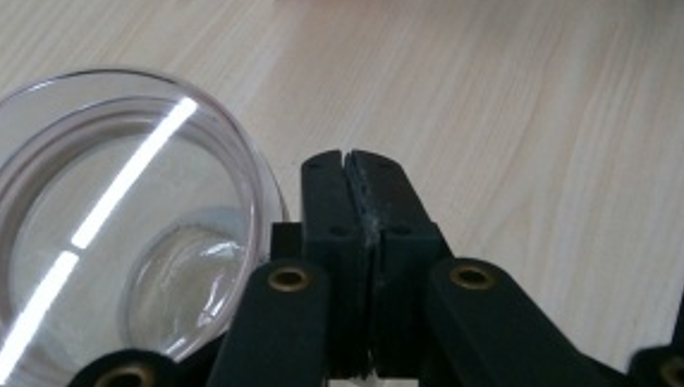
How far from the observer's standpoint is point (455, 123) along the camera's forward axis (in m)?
0.231

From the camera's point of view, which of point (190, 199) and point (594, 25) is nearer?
point (190, 199)

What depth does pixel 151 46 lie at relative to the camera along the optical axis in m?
0.248

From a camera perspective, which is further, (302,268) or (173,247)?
(173,247)

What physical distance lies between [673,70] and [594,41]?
0.115 ft

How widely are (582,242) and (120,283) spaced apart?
0.184 m

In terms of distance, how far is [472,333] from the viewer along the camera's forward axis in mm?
65

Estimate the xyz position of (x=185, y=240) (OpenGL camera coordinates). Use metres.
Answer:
(-0.065, -0.019, -0.212)

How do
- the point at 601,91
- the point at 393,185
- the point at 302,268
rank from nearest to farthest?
the point at 302,268 < the point at 393,185 < the point at 601,91

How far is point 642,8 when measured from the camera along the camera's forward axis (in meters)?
0.251

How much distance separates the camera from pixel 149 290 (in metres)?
0.205

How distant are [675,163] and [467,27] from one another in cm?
10.6

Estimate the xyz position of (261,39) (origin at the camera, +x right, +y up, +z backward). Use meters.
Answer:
(-0.040, 0.076, -0.248)

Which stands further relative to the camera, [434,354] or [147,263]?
[147,263]

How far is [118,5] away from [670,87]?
26.7 centimetres

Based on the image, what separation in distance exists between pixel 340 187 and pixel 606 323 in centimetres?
14.2

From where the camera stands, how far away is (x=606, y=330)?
200 millimetres

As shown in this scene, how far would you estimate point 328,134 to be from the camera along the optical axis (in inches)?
9.04

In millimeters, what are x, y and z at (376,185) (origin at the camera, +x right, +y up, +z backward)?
(7, 2, -106)

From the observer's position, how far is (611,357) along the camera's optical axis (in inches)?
7.74

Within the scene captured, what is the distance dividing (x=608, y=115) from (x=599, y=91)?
1.2cm

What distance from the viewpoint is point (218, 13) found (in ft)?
0.834

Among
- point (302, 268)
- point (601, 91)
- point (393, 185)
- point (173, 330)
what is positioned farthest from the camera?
point (601, 91)
